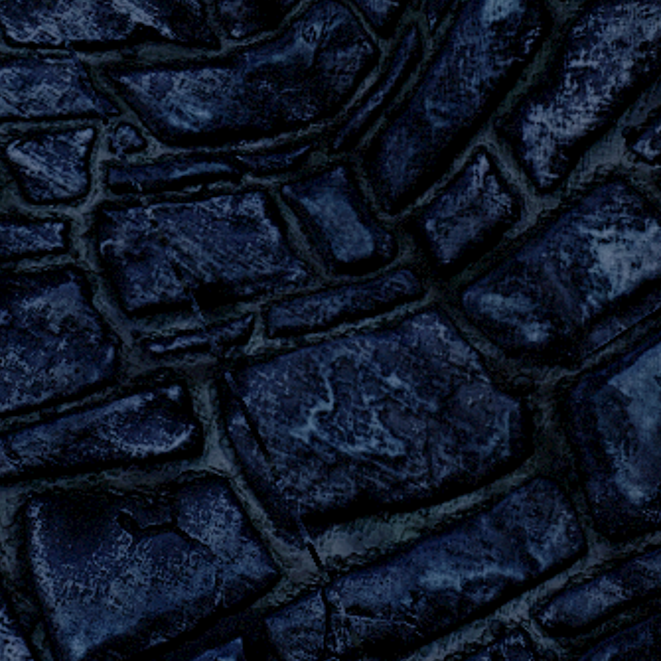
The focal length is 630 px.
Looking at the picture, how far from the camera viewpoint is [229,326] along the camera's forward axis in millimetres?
2477

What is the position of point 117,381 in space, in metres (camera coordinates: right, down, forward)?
(-0.75, 0.18, 2.16)

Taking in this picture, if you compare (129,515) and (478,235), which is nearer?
(129,515)

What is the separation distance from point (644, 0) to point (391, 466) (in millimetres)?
1759

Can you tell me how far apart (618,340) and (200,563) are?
1.71m

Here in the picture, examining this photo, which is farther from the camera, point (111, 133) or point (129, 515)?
point (111, 133)

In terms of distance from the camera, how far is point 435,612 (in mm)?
2198

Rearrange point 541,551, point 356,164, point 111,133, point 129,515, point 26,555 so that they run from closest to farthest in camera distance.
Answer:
1. point 26,555
2. point 129,515
3. point 541,551
4. point 111,133
5. point 356,164

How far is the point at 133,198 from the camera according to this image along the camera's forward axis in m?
2.62

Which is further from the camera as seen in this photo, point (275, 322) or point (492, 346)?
point (492, 346)

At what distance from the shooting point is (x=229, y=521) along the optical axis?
206 centimetres

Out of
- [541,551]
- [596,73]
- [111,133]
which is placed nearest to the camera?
[596,73]

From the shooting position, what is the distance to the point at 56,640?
1676 mm

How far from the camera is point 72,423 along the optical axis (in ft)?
6.61

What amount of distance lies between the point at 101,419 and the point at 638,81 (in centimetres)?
210

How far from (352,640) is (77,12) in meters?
3.07

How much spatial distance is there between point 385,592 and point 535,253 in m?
1.45

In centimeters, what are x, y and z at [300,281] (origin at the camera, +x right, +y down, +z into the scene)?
(-14, -21, 275)

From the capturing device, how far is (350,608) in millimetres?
2079

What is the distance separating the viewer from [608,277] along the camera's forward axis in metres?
2.43

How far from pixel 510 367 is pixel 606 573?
87 centimetres

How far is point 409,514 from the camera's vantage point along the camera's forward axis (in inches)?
93.1

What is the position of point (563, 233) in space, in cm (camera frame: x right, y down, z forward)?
(88, -36, 253)
